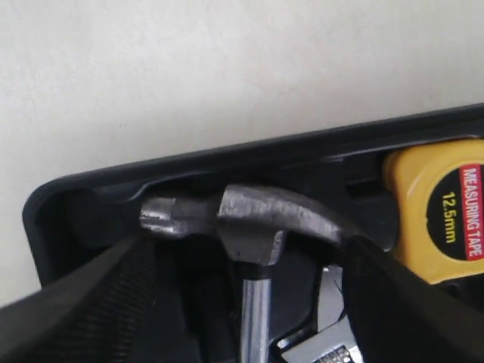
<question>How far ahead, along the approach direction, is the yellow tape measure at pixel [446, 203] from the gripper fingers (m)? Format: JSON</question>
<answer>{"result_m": 0.038}</answer>
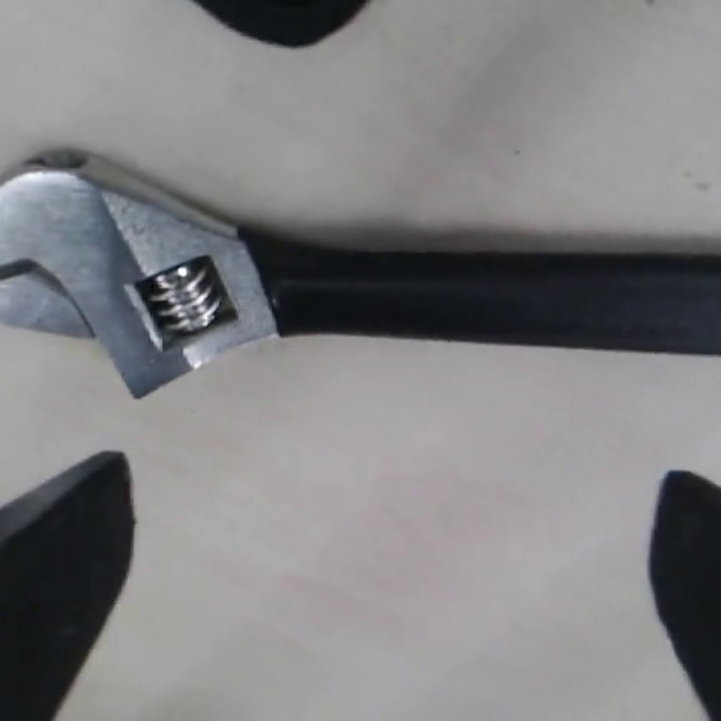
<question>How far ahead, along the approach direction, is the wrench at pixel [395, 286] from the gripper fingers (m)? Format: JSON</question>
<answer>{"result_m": 0.044}</answer>
